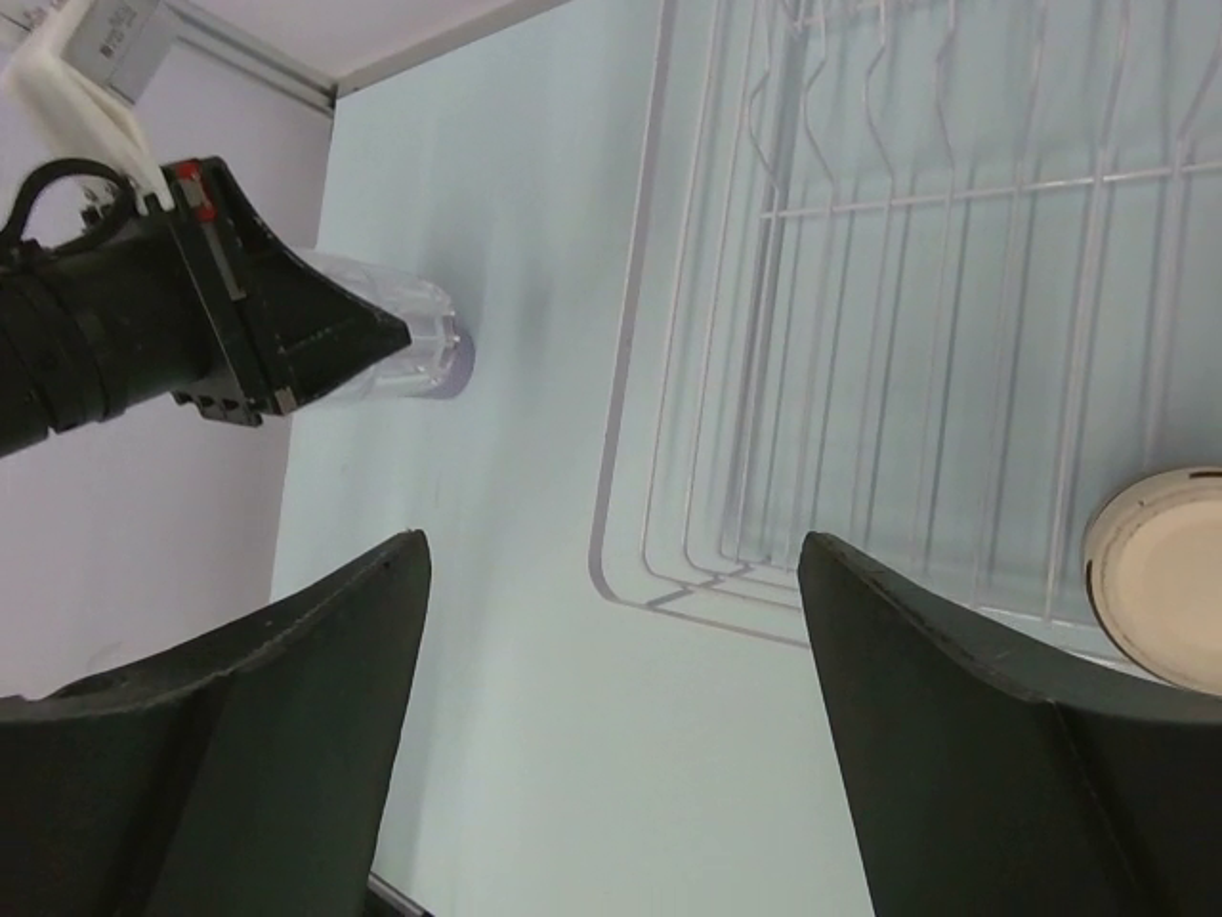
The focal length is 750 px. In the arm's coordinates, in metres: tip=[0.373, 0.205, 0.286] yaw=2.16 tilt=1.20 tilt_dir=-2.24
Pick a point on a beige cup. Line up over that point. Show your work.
Beige cup: at (1158, 574)
Spot straight below the gripper: (970, 583)
Error right in the image: about 0.079 m
Error up in the image: about -0.002 m
Image right, in the arm's axes = (cos(yaw), sin(yaw)) = (cos(2.16), sin(2.16)) = (-0.556, 0.831)
Image up, in the arm's axes = (-sin(yaw), cos(yaw)) = (-0.831, -0.556)
Move = error right * image right + error up * image up = 0.079 * (-0.556, 0.831) + (-0.002) * (-0.831, -0.556) = (-0.042, 0.067) m
New position = tip + move = (0.373, 0.205) + (-0.042, 0.067) = (0.331, 0.272) m
Distance to move = sqrt((-0.042)^2 + 0.067^2) = 0.079 m
Lined up before the move (within 0.02 m)? 0.079 >= 0.02, so no
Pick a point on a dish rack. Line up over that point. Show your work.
Dish rack: at (858, 251)
Spot straight below the gripper: (970, 583)
Error right in the image: about -0.038 m
Error up in the image: about 0.178 m
Image right, in the arm's axes = (cos(yaw), sin(yaw)) = (cos(2.16), sin(2.16)) = (-0.556, 0.831)
Image up, in the arm's axes = (-sin(yaw), cos(yaw)) = (-0.831, -0.556)
Move = error right * image right + error up * image up = -0.038 * (-0.556, 0.831) + 0.178 * (-0.831, -0.556) = (-0.127, -0.131) m
New position = tip + move = (0.373, 0.205) + (-0.127, -0.131) = (0.246, 0.074) m
Distance to move = sqrt((-0.127)^2 + (-0.131)^2) = 0.182 m
Lined up before the move (within 0.02 m)? 0.182 >= 0.02, so no
